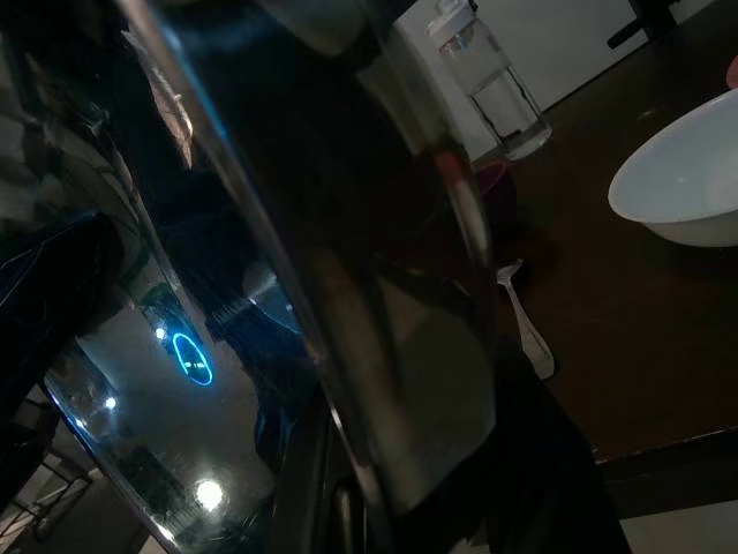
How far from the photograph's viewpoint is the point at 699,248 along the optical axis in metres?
0.292

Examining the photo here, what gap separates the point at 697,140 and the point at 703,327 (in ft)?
0.513

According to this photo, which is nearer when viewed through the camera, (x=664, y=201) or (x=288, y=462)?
(x=288, y=462)

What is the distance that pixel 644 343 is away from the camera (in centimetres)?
26.7

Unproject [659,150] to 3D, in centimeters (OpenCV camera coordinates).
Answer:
(21.1, -8.8, 34.0)

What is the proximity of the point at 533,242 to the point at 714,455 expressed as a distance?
0.256 meters

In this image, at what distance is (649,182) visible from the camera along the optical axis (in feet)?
1.083

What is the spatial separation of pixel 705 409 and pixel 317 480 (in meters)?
0.225

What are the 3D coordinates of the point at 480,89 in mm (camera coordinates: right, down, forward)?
(147, -243, 622)

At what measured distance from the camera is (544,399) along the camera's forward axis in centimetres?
7.4

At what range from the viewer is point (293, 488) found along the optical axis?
0.066 metres

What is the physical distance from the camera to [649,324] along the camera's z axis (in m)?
0.274

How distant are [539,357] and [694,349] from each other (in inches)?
3.59

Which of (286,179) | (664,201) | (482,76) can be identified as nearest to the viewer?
(286,179)

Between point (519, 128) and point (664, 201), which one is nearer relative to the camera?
point (664, 201)

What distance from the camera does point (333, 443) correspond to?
0.068 m

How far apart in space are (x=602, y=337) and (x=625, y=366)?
30mm

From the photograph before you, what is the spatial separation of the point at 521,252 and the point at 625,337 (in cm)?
16.8

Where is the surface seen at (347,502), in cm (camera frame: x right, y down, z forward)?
(-0.3, 3.2, 6.4)

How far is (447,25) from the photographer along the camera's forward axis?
0.586 m

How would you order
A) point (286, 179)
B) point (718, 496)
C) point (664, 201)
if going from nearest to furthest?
1. point (286, 179)
2. point (718, 496)
3. point (664, 201)

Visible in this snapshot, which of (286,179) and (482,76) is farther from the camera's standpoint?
(482,76)

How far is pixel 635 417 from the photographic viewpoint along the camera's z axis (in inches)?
9.30
